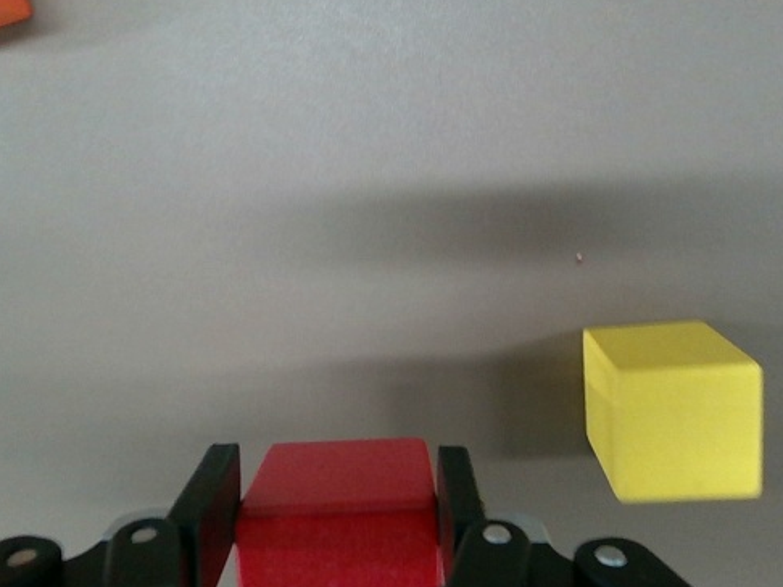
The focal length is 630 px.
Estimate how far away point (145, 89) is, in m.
0.255
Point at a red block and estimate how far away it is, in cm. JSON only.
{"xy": [335, 537], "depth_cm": 14.4}
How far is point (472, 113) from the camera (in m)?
0.247
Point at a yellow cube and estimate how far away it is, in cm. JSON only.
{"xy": [672, 392], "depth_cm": 21.4}
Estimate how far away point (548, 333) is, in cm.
26.3
